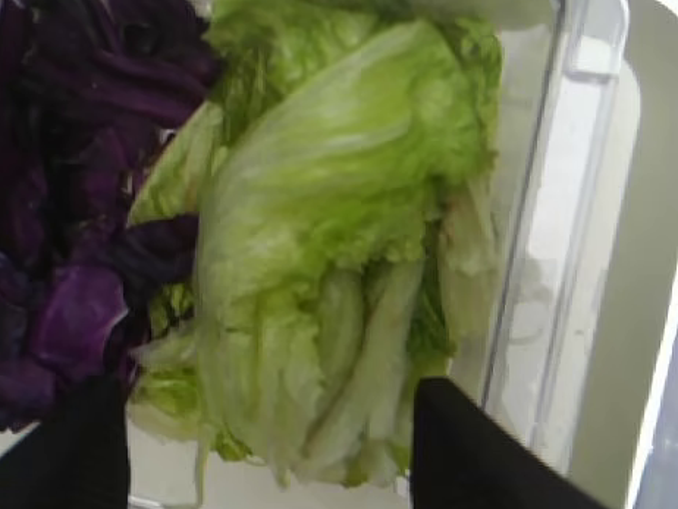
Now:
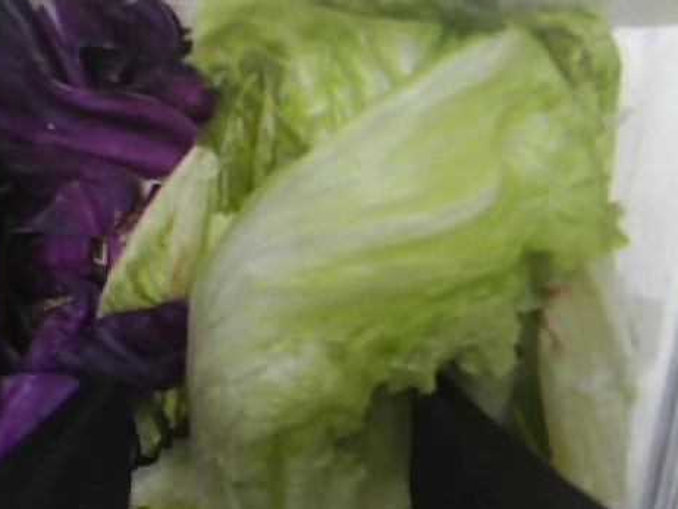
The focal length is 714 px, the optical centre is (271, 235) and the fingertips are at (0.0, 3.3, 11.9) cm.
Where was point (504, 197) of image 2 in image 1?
[414, 133]
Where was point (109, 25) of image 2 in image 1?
[145, 11]
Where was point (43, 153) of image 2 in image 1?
[88, 104]
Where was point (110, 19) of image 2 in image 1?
[146, 7]
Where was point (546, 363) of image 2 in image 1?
[442, 256]
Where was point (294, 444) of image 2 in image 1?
[270, 304]
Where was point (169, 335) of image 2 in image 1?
[181, 239]
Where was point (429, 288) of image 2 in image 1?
[364, 189]
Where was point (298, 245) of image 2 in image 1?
[279, 157]
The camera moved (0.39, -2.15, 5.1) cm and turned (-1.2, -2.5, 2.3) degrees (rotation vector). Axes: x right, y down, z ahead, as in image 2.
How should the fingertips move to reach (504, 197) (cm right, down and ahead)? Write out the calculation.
Match in image 1: (414, 133)
Lens distortion: small
Without the rotation = (414, 133) rotated by (1.2, 2.5, -2.3) degrees = (443, 110)
Disparity in y = 110 - 197 = -87 px
Pixels from centre = 110 - 235 = -125 px
Depth = (focal length * move down - pixels from centre * move ahead) / disparity = (714 * (-2.15) - (-125) * 5.1) / (-87) = (-1535.1 - (-637.5)) / (-87) = -897.6 / (-87) = 10.3 cm
Right of the camera = (x - centre x) * depth / focal length = (504 - 271) * 10.3 / 714 = 3.4 cm
Down from the camera = (y - centre y) * depth / focal length = (197 - 235) * 10.3 / 714 = -0.5 cm
Offset = (right, down, depth) - fingertips = (3.4, -0.5, 10.3) - (0.0, 3.3, 11.9) = (3.4, -3.8, -1.6) cm
Is that point where the fingertips would close? no
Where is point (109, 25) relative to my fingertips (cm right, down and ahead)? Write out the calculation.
Match in image 1: (145, 11)
Lens distortion: small
Without the rotation = (145, 11) rotated by (1.2, 2.5, -2.3) degrees = (167, 1)
Disparity in x = 167 - 109 = 58 px
Pixels from centre = 167 - 271 = -104 px
Depth = (focal length * move right - pixels from centre * move ahead) / disparity = (714 * 0.39 - (-104) * 5.1) / 58 = (278.46 - (-530.4)) / 58 = 808.86 / 58 = 13.9 cm
Right of the camera = (x - centre x) * depth / focal length = (109 - 271) * 13.9 / 714 = -3.2 cm
Down from the camera = (y - centre y) * depth / focal length = (25 - 235) * 13.9 / 714 = -4.1 cm
Offset = (right, down, depth) - fingertips = (-3.2, -4.1, 13.9) - (0.0, 3.3, 11.9) = (-3.2, -7.4, 2.0) cm
Is that point where the fingertips would close? no
